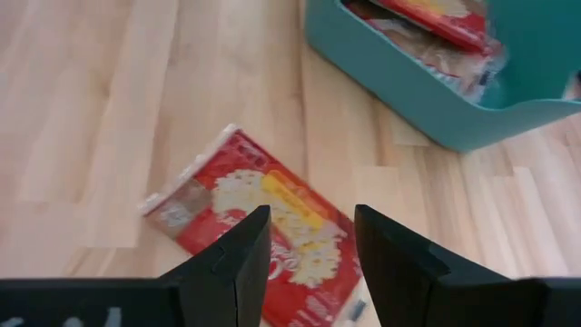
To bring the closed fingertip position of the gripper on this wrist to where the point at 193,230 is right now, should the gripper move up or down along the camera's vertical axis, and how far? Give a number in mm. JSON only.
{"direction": "down", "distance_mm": 31}

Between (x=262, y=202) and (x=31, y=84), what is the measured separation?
23.2 cm

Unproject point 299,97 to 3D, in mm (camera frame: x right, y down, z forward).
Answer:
(11, -69, 307)

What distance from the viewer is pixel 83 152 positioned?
0.24 metres

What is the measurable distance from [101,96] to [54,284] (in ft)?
0.93

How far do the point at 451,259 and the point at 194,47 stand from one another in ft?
1.02

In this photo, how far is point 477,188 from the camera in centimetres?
30.3

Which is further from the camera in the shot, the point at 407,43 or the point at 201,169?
the point at 407,43

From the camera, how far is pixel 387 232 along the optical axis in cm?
8.2

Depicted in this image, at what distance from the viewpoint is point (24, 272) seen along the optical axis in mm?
205

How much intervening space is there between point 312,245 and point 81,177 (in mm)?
195

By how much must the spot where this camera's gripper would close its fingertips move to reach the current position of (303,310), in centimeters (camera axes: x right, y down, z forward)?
(0.1, 8.9, 10.8)

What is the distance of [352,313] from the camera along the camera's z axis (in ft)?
0.77

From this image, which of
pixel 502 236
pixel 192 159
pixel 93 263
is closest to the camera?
pixel 93 263

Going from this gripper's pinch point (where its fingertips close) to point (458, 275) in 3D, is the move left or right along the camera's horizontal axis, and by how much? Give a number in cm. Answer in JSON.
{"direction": "right", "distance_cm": 2.4}

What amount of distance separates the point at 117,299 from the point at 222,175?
215 millimetres

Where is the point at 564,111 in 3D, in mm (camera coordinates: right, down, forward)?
(203, -39, 215)

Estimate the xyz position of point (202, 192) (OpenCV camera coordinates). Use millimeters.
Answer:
(-69, 22, 238)

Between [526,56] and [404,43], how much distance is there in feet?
0.49

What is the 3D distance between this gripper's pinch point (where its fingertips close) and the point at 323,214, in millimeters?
145

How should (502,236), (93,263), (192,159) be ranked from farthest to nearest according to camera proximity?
1. (502,236)
2. (192,159)
3. (93,263)

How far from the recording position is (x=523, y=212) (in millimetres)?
303

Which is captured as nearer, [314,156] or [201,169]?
[201,169]

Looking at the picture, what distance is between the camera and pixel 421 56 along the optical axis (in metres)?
0.29

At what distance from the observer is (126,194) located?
238 mm

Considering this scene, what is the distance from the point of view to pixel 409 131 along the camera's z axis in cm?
31.6

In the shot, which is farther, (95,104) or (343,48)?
(343,48)
